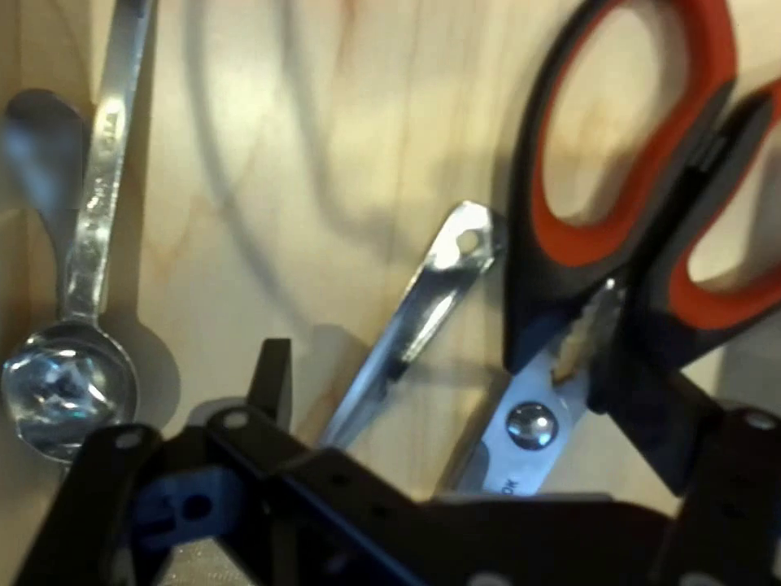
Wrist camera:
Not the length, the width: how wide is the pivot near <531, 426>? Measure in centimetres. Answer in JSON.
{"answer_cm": 1.5}
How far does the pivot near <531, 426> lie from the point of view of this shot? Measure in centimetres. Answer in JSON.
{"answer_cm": 18.5}
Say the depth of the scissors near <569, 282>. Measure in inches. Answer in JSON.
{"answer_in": 6.3}
